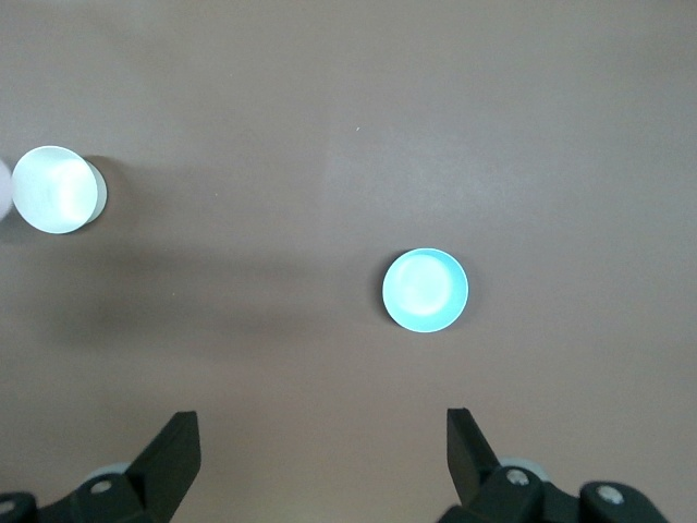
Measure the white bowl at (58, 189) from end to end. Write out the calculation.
True size ≈ 12.1 cm
Edges: (59, 146), (59, 233)
Apparent size = 233 - 146 = 87 px
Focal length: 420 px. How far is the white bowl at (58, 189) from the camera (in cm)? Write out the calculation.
Distance from the camera = focal length · true size / apparent size = 420 · 12.1 / 87 = 58.4 cm
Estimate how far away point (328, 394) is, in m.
0.651
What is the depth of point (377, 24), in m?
0.589
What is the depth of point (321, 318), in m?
0.638
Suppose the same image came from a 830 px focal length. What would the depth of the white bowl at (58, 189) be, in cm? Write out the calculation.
Distance from the camera = focal length · true size / apparent size = 830 · 12.1 / 87 = 115.4 cm
